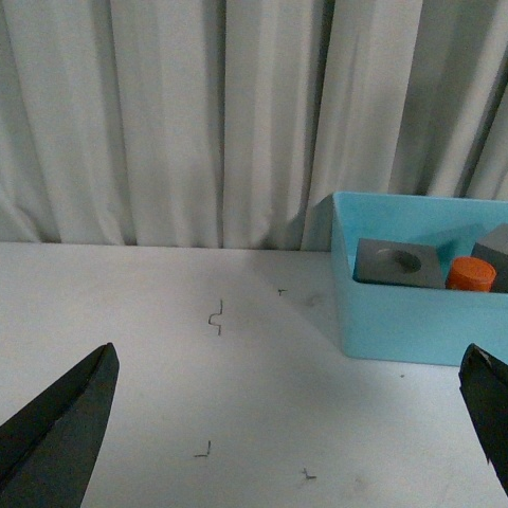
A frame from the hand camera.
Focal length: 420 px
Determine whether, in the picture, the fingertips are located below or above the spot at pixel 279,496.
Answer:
The fingertips appear above the spot at pixel 279,496 in the picture.
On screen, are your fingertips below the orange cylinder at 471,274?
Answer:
Yes.
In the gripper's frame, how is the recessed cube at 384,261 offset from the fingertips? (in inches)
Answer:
The TCP reaches the recessed cube at 384,261 after a tool-frame translation of 6.2 inches to the right, 6.9 inches down and 13.5 inches forward.
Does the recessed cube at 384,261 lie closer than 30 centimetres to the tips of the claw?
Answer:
No.
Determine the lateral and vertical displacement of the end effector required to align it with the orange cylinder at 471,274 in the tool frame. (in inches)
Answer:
It's 9.6 inches to the right and 6.9 inches down in the gripper's frame.
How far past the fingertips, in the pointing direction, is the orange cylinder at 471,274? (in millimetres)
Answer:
The orange cylinder at 471,274: 313 millimetres.
